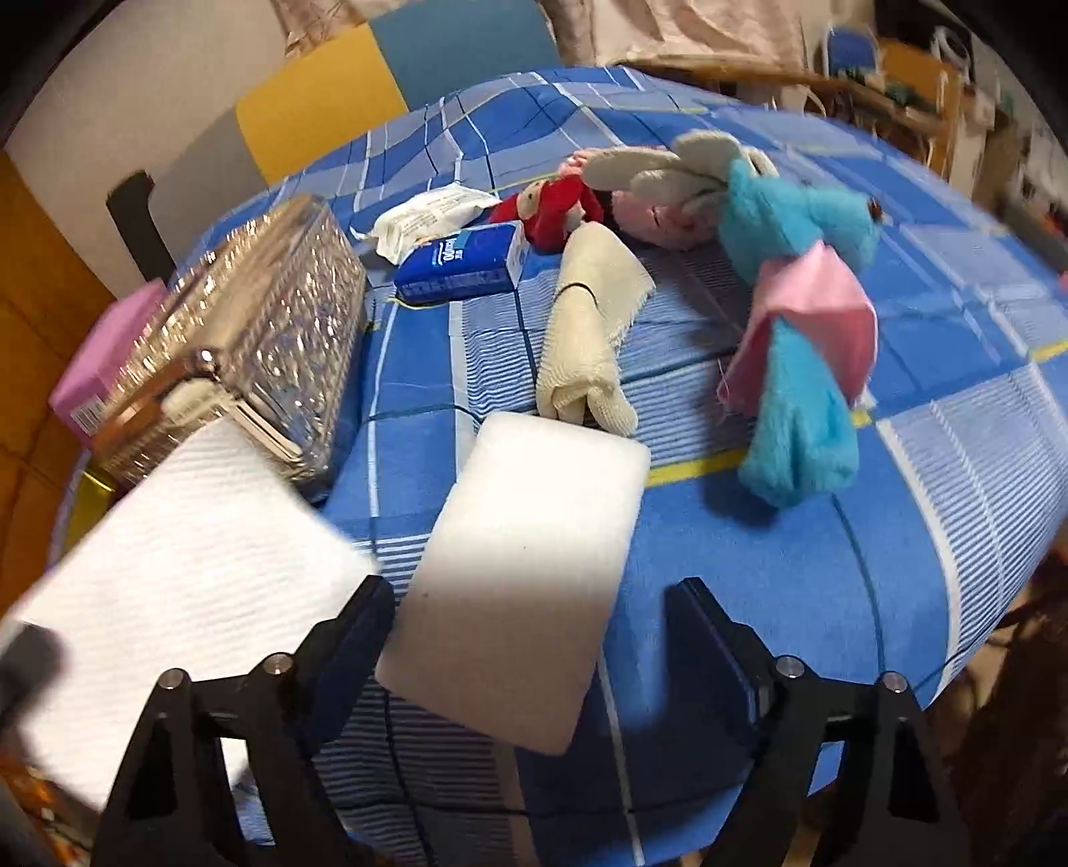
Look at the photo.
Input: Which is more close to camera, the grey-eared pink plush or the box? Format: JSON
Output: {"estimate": "box"}
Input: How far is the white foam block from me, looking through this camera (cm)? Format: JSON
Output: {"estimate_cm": 10.5}
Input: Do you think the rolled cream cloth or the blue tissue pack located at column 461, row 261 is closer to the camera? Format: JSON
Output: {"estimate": "rolled cream cloth"}
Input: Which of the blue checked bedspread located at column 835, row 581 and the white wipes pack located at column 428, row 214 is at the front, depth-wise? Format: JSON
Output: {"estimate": "blue checked bedspread"}
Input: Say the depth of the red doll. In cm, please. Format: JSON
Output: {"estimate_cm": 20.6}
